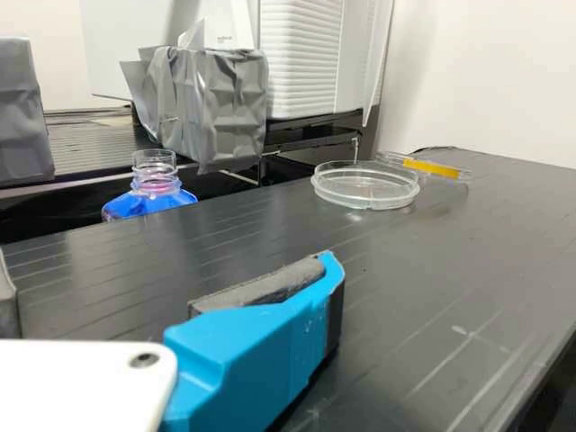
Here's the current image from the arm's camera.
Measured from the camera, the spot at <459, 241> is 0.26 m away.
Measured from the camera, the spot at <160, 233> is 0.26 m away.
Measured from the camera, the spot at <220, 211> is 0.30 m away.
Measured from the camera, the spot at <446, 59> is 0.66 m away.
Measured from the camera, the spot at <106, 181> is 0.40 m away.
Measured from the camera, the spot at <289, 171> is 0.83 m away.
